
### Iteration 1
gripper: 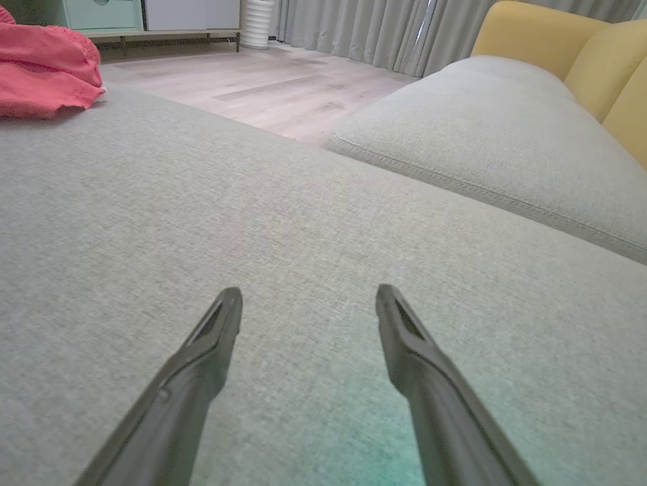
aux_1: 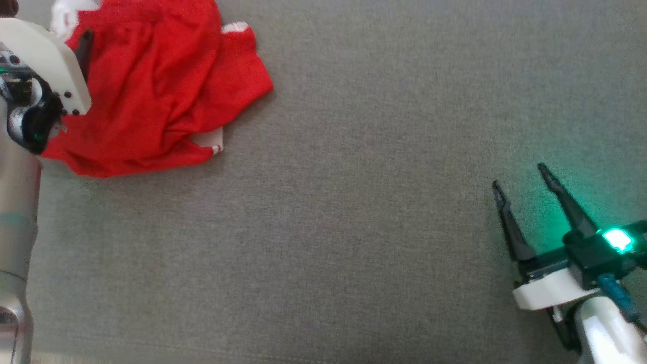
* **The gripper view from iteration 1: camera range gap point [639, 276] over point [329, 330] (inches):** 4
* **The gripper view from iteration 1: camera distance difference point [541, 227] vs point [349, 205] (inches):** 2

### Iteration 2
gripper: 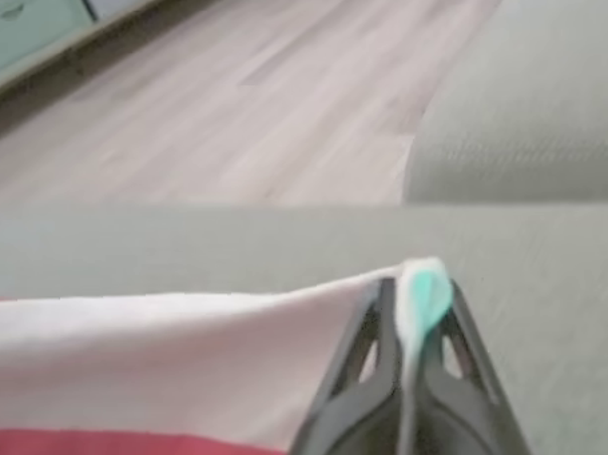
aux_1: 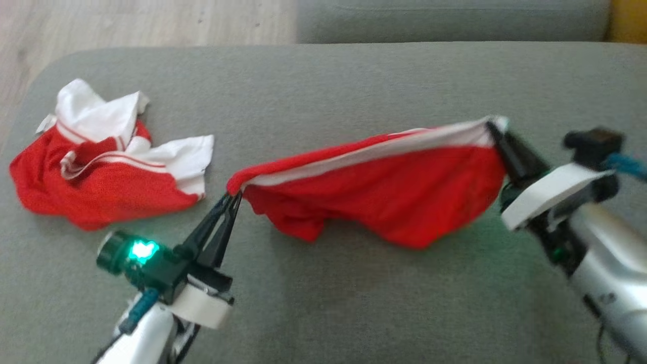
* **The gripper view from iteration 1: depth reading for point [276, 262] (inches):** 7

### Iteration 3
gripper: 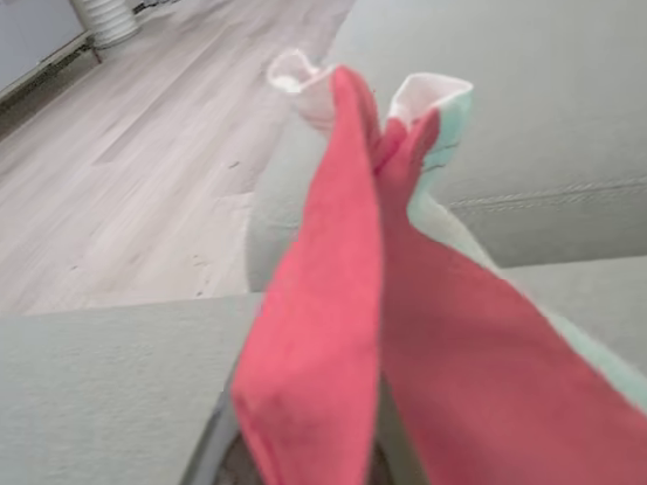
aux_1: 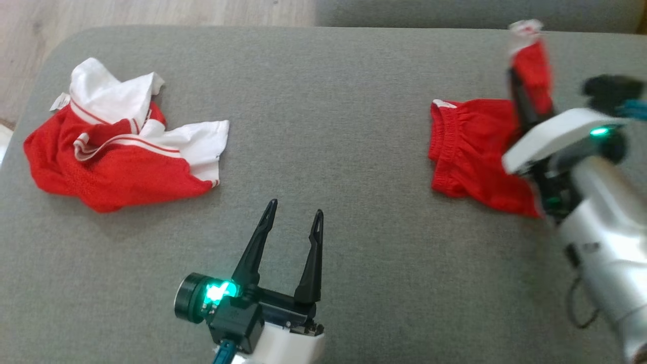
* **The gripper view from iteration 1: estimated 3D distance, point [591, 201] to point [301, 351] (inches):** 19
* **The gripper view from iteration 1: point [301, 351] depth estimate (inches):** 5
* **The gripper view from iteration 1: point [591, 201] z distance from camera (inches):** 17
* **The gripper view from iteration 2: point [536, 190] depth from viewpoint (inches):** 19
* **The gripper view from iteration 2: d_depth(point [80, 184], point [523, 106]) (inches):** 46
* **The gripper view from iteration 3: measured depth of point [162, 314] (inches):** 14
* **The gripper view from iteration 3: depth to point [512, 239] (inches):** 17
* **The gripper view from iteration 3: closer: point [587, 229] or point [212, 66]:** point [587, 229]
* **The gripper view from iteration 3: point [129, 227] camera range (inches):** 53
